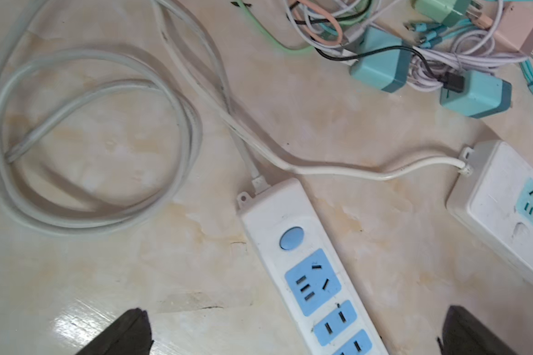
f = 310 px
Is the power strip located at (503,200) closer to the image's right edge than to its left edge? yes
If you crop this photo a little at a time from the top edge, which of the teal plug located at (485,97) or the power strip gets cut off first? the teal plug
